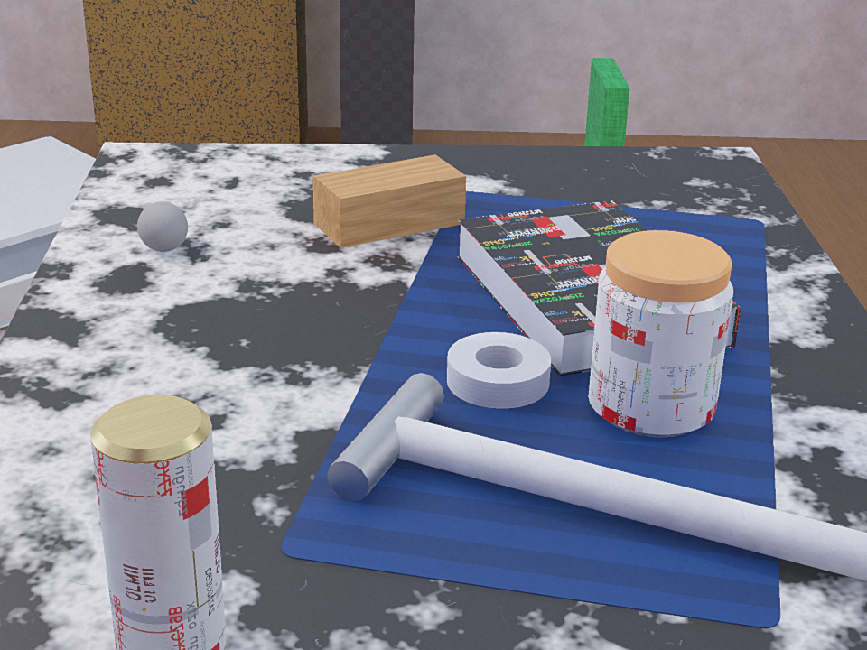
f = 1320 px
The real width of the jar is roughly 0.080 meters.
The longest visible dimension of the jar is 0.130 meters.
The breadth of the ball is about 0.038 meters.
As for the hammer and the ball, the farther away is the ball.
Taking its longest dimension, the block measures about 0.128 meters.
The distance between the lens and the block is 1.068 meters.
